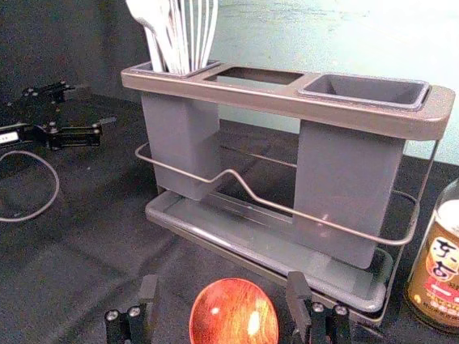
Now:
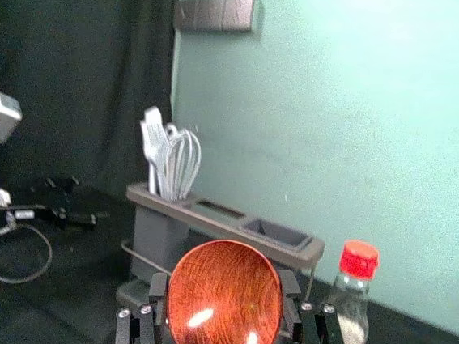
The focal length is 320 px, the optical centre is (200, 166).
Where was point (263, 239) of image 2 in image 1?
[346, 102]
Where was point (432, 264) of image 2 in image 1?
out of view
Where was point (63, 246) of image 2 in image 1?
[78, 166]
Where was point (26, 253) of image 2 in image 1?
[37, 182]
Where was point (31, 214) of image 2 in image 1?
[13, 135]
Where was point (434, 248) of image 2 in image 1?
out of view
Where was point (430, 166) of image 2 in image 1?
out of view
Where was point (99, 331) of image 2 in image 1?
[132, 259]
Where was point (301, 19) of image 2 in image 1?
out of view
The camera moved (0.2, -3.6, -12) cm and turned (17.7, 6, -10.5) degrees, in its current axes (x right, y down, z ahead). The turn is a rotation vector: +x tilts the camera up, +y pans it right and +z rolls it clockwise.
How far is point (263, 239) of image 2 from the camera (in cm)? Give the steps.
Same point in image 1: (346, 102)
Lens distortion: small
Without the rotation = (346, 102) rotated by (-17.7, -6, 10.5) degrees = (307, 225)
Disparity in x = 307 - 263 = 44 px
Pixels from centre = 307 - 200 = 107 px
Depth = (focal length * move right - pixels from centre * move ahead) / disparity = (320 * 0.2 - 107 * (-12)) / 44 = (64 - (-1284)) / 44 = 1348 / 44 = 30.6 cm
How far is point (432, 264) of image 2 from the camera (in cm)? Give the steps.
Same point in image 1: out of view, so can't triangulate
Depth ~ 71.1 cm
